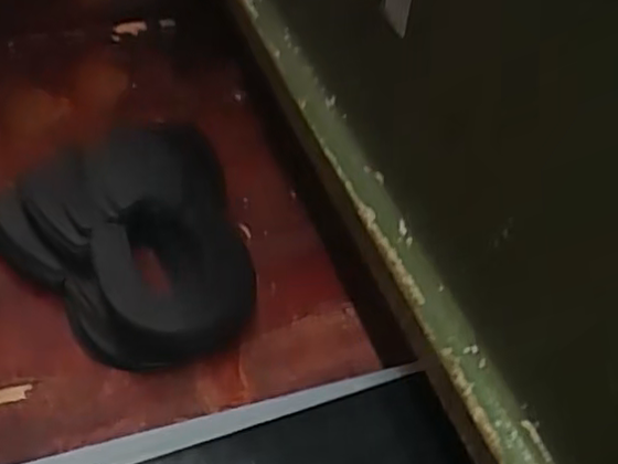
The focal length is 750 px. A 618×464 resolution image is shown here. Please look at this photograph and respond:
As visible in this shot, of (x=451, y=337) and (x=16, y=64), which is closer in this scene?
(x=451, y=337)

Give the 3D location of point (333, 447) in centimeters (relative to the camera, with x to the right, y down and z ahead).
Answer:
(1.3, 11.6, 40.5)

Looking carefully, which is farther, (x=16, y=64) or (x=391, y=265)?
(x=16, y=64)

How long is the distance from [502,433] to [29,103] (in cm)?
48.2

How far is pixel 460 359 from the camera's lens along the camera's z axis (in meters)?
0.37

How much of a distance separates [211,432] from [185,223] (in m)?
0.15

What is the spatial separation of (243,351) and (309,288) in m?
0.07

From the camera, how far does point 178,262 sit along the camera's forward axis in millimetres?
497

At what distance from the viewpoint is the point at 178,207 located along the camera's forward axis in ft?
1.63

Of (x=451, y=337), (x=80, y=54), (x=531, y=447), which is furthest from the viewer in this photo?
(x=80, y=54)

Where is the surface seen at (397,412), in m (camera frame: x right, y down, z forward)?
(0.050, 0.101, 0.420)

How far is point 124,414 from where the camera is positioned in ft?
1.44

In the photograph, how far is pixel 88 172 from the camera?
0.55 m

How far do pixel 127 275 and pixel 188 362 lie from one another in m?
0.07

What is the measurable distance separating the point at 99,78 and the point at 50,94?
0.147 ft

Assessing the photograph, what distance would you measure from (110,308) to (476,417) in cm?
22.3

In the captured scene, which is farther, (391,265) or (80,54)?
(80,54)

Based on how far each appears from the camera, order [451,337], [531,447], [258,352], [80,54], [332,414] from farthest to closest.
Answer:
1. [80,54]
2. [258,352]
3. [332,414]
4. [451,337]
5. [531,447]

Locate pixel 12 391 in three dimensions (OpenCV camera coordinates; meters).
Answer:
(-0.175, 0.094, 0.444)

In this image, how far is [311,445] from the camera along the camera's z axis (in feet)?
1.32

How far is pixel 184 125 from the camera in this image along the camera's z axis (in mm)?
573

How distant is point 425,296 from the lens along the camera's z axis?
396 mm

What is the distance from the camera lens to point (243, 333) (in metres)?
0.47
